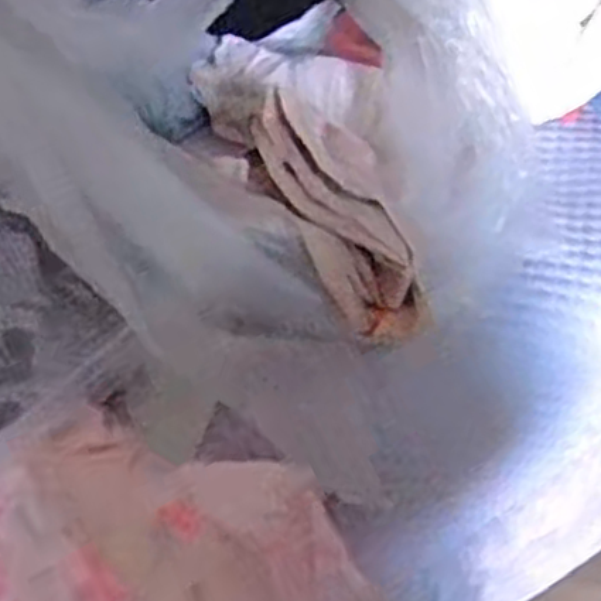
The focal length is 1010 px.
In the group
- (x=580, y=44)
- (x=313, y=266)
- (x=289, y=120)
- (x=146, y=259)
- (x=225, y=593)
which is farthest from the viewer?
(x=580, y=44)

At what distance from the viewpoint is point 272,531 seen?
0.423 m

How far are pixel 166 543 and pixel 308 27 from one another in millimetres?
588

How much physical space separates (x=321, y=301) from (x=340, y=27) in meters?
0.361

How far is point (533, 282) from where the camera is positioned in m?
0.703

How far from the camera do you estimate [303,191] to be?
64.1cm

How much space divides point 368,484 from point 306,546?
159 mm

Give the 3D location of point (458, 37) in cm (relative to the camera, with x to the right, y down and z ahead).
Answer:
(11.1, -18.5, 68.9)

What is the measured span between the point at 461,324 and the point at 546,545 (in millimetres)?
292

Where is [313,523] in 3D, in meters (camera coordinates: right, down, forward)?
(0.005, 0.093, 0.439)

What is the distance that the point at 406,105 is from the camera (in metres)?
0.702

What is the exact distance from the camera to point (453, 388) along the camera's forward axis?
0.657 meters

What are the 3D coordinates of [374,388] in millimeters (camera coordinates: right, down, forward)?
(44, 51, 604)

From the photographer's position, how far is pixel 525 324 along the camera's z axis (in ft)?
2.280

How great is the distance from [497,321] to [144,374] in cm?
27.8

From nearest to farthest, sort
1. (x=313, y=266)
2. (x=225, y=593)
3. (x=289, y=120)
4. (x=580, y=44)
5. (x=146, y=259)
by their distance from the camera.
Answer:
(x=225, y=593) < (x=146, y=259) < (x=313, y=266) < (x=289, y=120) < (x=580, y=44)

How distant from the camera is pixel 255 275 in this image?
0.582m

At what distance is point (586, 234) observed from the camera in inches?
29.45

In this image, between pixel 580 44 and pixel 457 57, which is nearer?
pixel 457 57

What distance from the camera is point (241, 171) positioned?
0.648 metres

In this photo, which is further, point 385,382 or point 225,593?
point 385,382

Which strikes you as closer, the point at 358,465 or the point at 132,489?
the point at 132,489

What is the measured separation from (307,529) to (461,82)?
376mm
